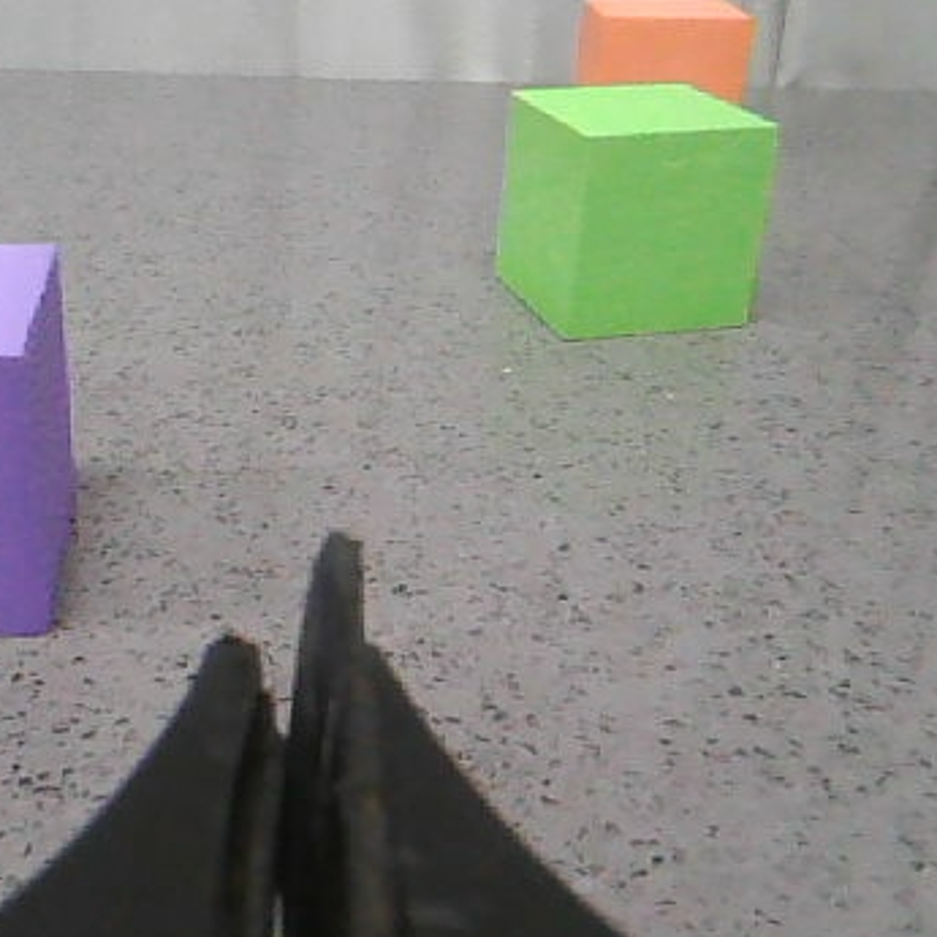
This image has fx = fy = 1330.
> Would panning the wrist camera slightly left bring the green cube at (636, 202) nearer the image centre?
no
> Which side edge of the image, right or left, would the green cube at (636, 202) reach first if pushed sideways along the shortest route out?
right
